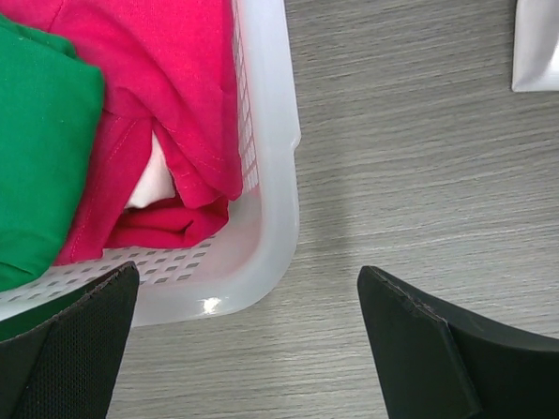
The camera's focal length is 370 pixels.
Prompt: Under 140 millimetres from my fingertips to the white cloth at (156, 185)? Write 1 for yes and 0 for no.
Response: 1

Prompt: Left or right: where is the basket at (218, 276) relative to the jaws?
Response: Left

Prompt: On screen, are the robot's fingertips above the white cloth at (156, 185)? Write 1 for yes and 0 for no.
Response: 0

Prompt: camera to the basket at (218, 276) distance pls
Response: 148 millimetres

